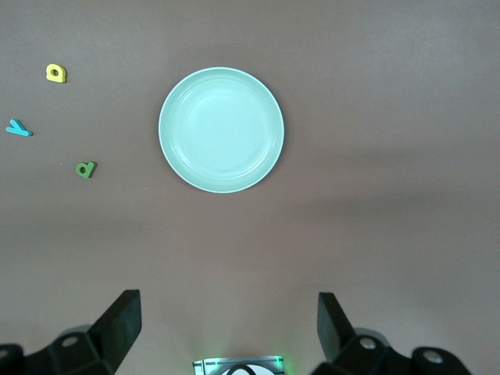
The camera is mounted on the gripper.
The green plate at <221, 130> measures 200 mm across.
